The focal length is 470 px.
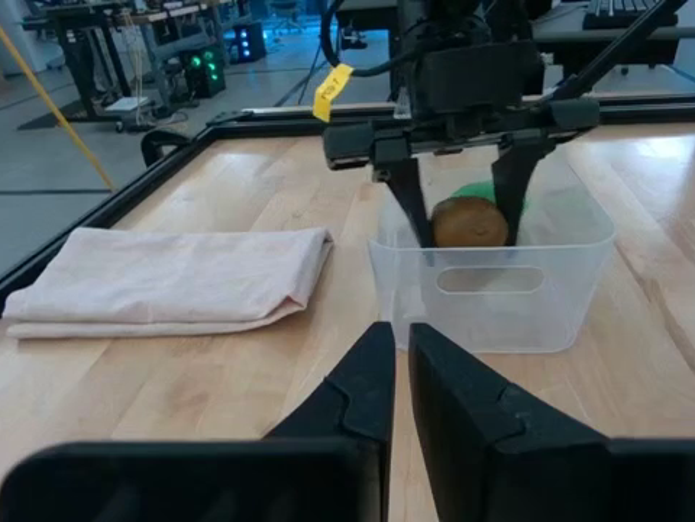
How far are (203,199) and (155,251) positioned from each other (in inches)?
5.74

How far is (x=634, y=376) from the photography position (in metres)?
0.26

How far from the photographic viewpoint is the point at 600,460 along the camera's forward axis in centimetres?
3.6

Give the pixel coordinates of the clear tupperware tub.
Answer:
(494, 290)

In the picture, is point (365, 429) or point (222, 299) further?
point (222, 299)

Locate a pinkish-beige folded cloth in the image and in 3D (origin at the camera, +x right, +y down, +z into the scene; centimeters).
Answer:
(183,276), at (-13.0, 1.2, 37.4)

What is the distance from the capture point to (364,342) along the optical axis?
94mm

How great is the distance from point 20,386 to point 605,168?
22.18 inches

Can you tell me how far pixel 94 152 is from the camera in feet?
10.96

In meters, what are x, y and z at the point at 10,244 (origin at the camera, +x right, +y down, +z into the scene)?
(-1.595, -0.078, 2.247)

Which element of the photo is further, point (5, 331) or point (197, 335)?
point (5, 331)

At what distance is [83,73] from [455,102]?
423.2 cm

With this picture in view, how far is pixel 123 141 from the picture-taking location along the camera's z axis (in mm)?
3517

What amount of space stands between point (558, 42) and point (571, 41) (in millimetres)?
24

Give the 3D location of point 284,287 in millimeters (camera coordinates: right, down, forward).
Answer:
(-43, 19, 325)

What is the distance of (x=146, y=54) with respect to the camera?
3.68 m

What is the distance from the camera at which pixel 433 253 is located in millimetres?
249

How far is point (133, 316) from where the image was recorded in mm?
339

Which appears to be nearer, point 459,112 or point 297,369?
point 459,112
